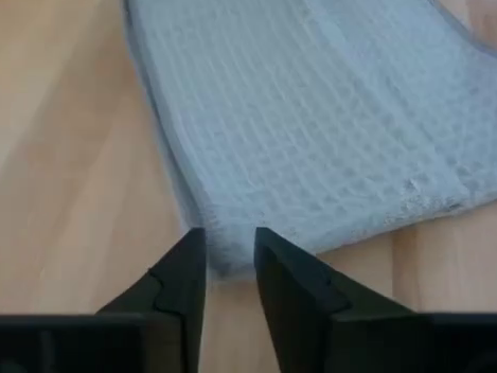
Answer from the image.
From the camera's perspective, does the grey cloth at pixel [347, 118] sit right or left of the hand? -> Right
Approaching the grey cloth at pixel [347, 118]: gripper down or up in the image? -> Up
